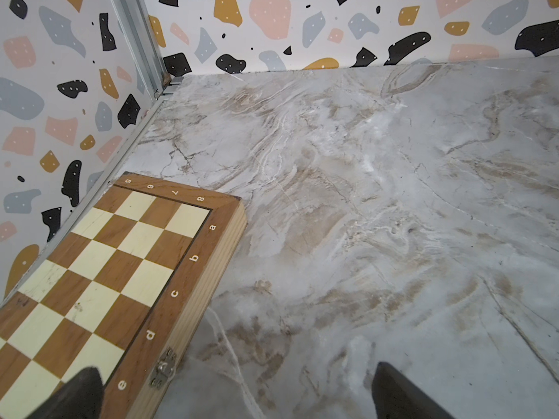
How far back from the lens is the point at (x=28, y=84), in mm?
259 millimetres
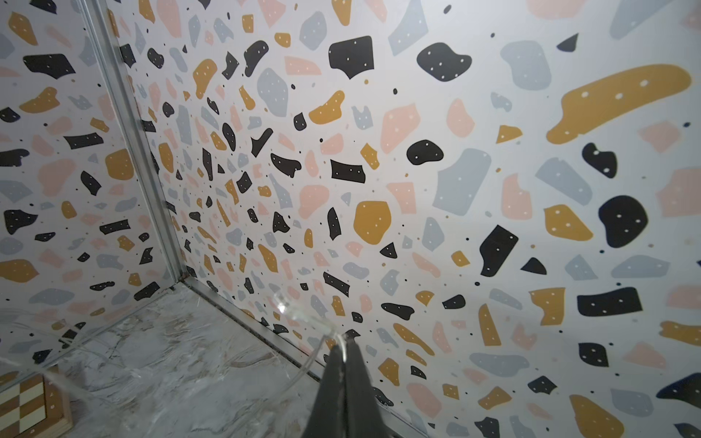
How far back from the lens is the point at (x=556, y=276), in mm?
244 millimetres
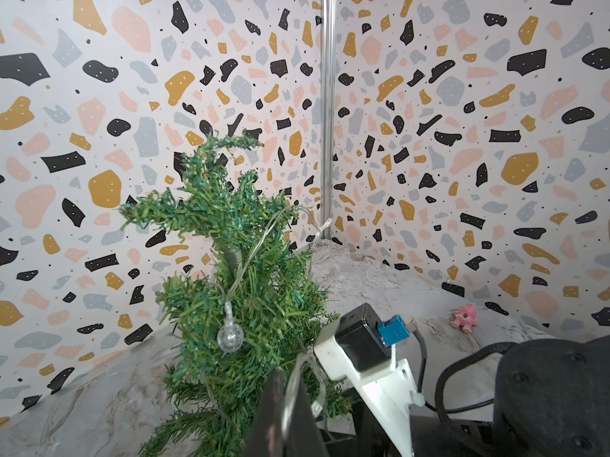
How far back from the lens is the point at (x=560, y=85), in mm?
518 millimetres
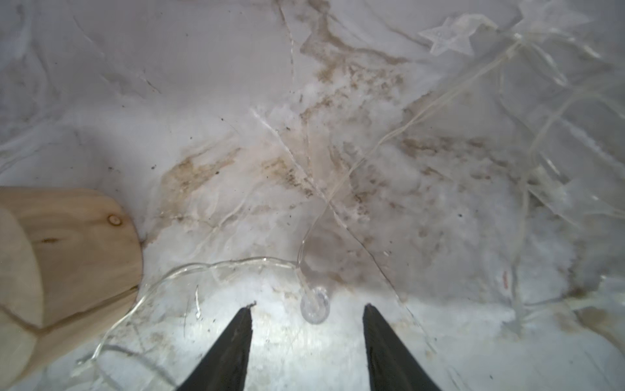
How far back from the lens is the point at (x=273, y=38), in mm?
131 millimetres
